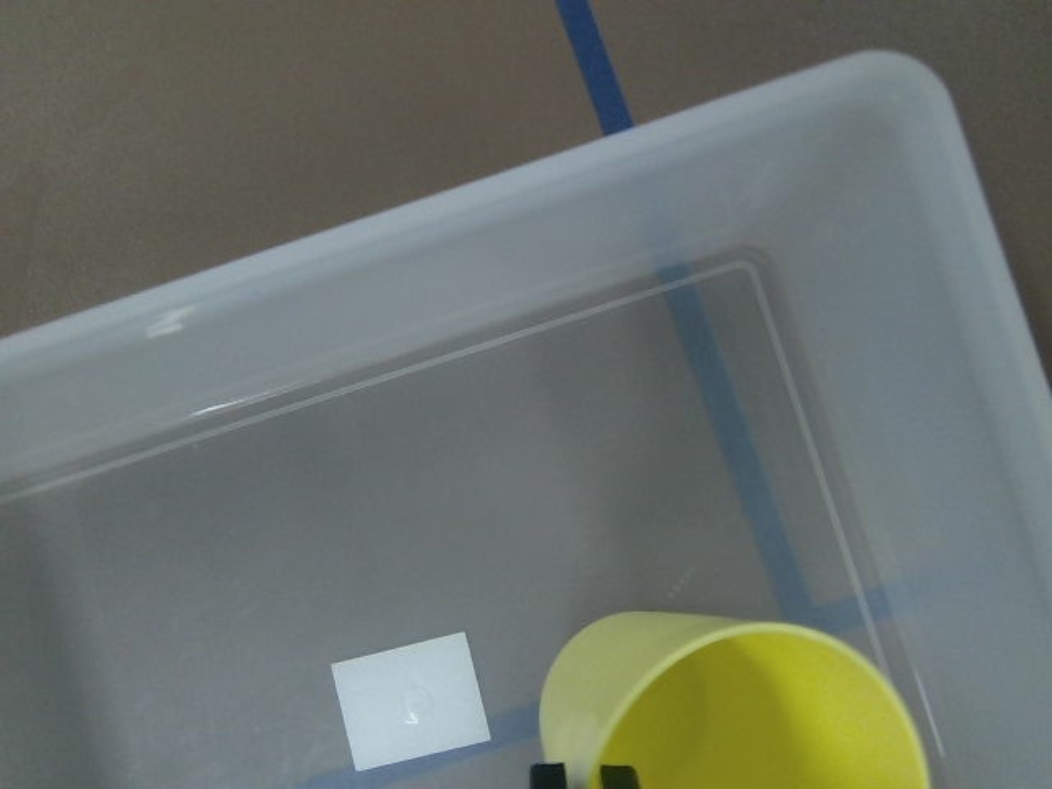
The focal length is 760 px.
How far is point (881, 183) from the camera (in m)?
0.17
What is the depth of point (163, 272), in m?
0.26
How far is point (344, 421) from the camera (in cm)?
25.1
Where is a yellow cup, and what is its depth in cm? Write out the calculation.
Position in the image: (707, 702)
Edges: (541, 700), (899, 700)
Size in pixels = 899 - 541 = 358 px
Real size ~ 9.9 cm
Depth = focal length * real size / size in pixels = 760 * 9.9 / 358 = 21.0 cm
